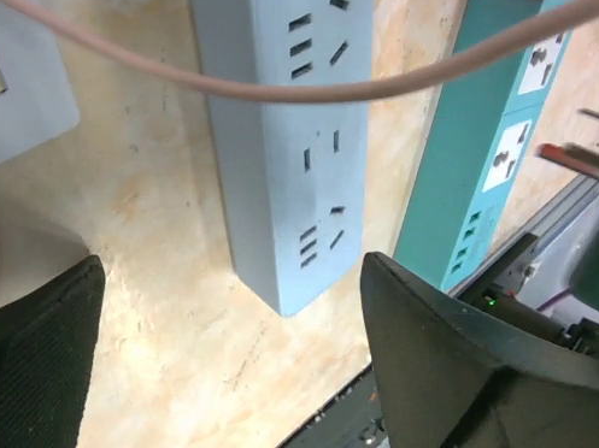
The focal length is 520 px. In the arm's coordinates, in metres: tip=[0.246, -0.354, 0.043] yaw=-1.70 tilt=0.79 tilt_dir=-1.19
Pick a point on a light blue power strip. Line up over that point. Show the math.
Light blue power strip: at (321, 180)
Going straight down, the gripper lands at: (175, 223)
Gap right in the picture ≈ 0.035 m
Gap up in the picture ≈ 0.016 m
Picture right, in the arm's axes = (cos(yaw), sin(yaw)) = (cos(-1.70), sin(-1.70)) = (-0.129, -0.992)
Picture up, in the arm's axes = (-sin(yaw), cos(yaw)) = (0.992, -0.129)
Move = gap right * picture right + gap up * picture up = 0.035 * (-0.129, -0.992) + 0.016 * (0.992, -0.129) = (0.011, -0.037) m
Goal = tip + move = (0.246, -0.354) + (0.011, -0.037) = (0.257, -0.391) m
Length of the move = sqrt(0.011^2 + (-0.037)^2) = 0.039 m
Lined up before moving (within 0.02 m)? 0.039 >= 0.02, so no
